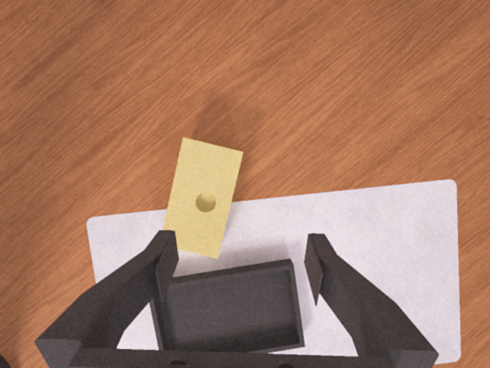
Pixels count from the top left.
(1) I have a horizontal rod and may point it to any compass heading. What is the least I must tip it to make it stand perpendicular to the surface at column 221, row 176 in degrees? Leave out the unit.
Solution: 90
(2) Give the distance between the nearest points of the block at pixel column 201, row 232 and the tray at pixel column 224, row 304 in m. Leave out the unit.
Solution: 0.023
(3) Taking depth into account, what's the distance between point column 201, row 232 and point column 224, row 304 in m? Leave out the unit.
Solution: 0.089
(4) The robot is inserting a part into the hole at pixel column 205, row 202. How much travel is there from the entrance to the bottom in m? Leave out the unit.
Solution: 0.006
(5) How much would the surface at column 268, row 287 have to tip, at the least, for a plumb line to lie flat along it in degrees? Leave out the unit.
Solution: 90
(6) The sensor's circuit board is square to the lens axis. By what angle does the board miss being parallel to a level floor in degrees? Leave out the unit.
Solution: 5
